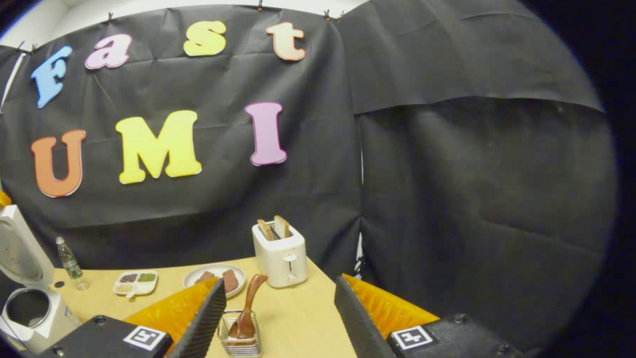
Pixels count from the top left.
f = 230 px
Which is nearest the camera out of the point at <152, 294> and the point at <307, 222>?
The point at <152, 294>.
how far behind the point at <317, 293>, depth-wise, is the point at <165, 194>?
Around 180 millimeters.
depth of the point at <293, 33>
Around 955 millimeters.
The point at <164, 192> is how far from the point at <307, 222>?
Around 649 millimeters.
Where along the depth axis is the point at <164, 192>, counting from the camera?
Around 743 millimeters.
camera to the point at <148, 192> distance pls
Around 707 millimeters.
